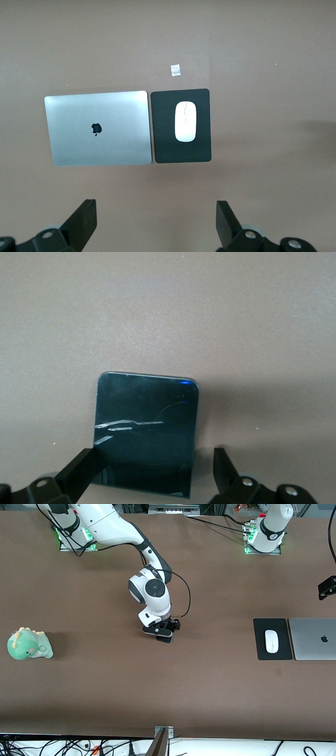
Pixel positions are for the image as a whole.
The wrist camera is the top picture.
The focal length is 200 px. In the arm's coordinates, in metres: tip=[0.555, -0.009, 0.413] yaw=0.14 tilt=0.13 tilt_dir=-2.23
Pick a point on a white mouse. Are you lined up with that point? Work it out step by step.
White mouse: at (184, 121)
Where the gripper would land: (179, 124)
Gap right in the image ≈ 0.016 m
Gap up in the image ≈ 0.010 m
Image right, in the arm's axes = (cos(yaw), sin(yaw)) = (cos(0.14), sin(0.14)) = (0.990, 0.140)
Image up, in the arm's axes = (-sin(yaw), cos(yaw)) = (-0.140, 0.990)
Move = gap right × image right + gap up × image up = 0.016 × (0.990, 0.140) + 0.010 × (-0.140, 0.990) = (0.014, 0.012) m
New position = tip + move = (0.555, -0.009) + (0.014, 0.012) = (0.569, 0.003) m
Length of the move = √(0.014² + 0.012²) = 0.018 m
Lined up (within 0.02 m)? 0.018 < 0.02, so yes
